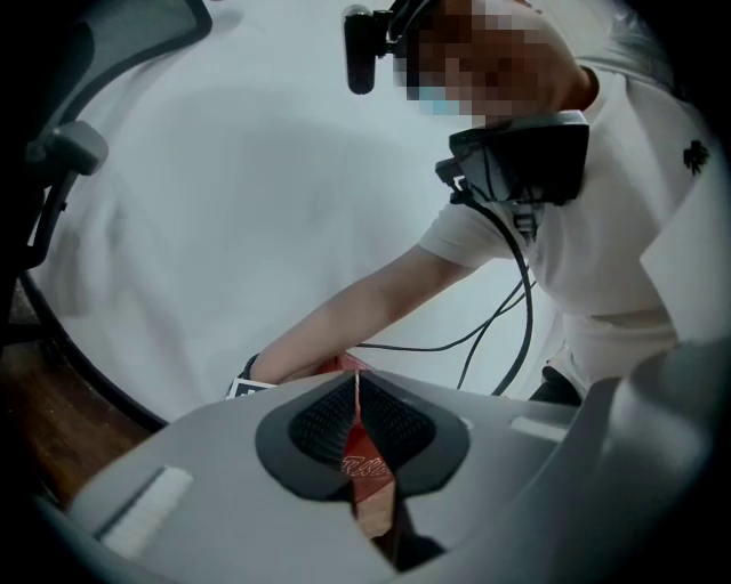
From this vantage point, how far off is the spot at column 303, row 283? 323 mm.
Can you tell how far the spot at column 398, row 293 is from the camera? 240 mm.
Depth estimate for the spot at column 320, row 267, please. 330 mm.
